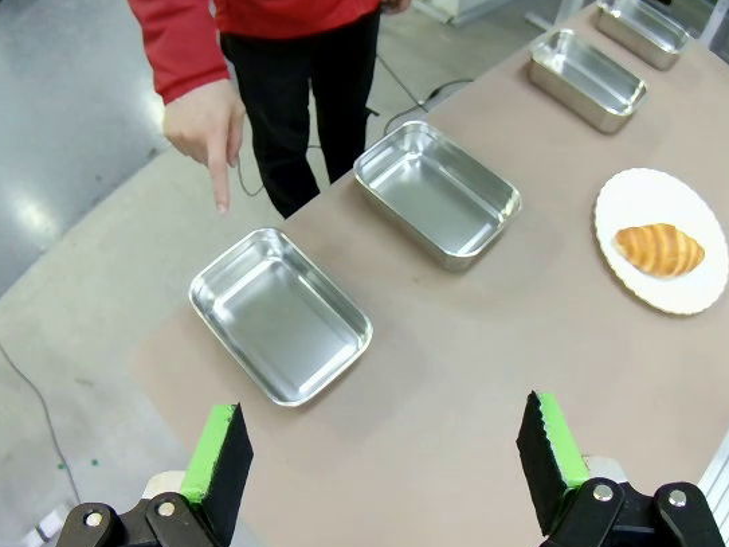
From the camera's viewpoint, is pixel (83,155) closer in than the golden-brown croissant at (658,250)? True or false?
False

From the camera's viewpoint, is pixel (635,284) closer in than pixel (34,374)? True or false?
True

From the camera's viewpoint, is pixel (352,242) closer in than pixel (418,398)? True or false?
False

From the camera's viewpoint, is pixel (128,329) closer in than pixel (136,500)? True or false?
False

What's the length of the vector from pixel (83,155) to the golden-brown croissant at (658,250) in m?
2.134

